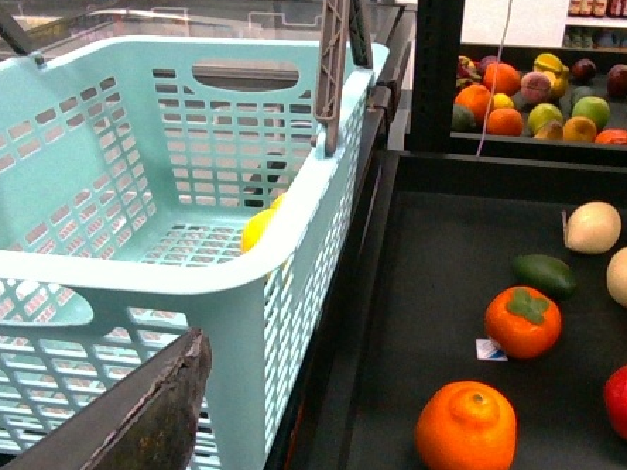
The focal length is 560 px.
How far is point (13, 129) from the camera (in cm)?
41.3
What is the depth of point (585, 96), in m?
1.381
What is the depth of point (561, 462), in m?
0.545
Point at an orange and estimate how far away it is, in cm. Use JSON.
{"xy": [466, 424], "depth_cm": 48.3}
